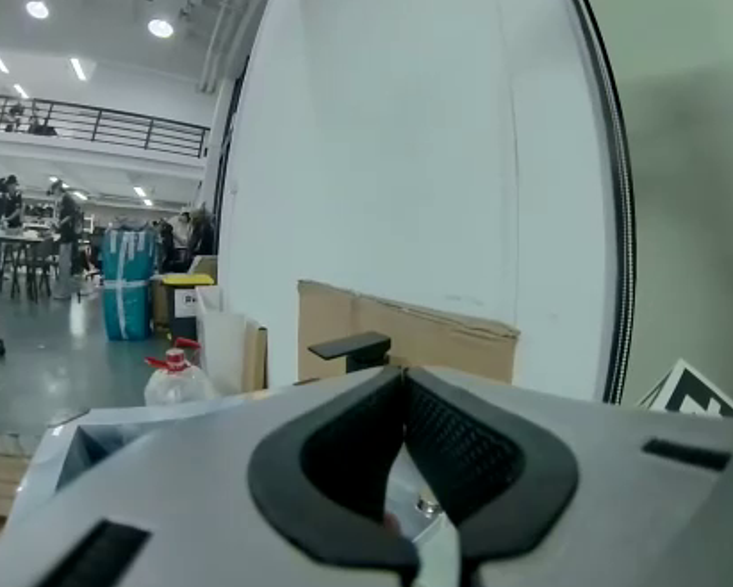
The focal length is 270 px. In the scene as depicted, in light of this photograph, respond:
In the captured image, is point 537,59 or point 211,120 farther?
point 211,120

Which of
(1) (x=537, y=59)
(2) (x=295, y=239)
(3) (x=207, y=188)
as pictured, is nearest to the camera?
(1) (x=537, y=59)

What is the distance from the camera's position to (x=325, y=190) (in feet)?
2.12

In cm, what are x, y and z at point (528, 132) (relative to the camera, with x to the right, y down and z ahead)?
(18.2, -17.6, 23.2)

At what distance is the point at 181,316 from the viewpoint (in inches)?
76.78

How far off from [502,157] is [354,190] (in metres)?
0.34

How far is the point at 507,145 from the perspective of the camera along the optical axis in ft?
0.85

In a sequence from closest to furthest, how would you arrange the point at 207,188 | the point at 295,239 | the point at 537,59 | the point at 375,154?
the point at 537,59 → the point at 375,154 → the point at 295,239 → the point at 207,188

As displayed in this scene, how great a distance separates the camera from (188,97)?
4283 mm

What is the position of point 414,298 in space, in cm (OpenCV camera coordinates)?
(7.4, 0.9, 41.4)

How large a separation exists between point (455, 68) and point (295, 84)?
0.86 m

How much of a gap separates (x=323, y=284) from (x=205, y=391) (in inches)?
26.92

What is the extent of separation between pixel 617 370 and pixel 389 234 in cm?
44.4

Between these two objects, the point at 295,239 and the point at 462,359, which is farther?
the point at 295,239

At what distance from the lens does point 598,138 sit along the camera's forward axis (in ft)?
0.57

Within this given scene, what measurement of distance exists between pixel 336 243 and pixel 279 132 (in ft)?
2.37

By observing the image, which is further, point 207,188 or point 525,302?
point 207,188

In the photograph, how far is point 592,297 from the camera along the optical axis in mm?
207

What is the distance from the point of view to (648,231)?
27.2 centimetres

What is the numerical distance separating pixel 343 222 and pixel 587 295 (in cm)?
48.1

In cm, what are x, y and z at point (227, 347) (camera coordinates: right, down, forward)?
(-63.1, 25.7, 119.7)

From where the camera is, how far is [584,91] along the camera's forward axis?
171mm

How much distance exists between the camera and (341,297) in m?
0.57
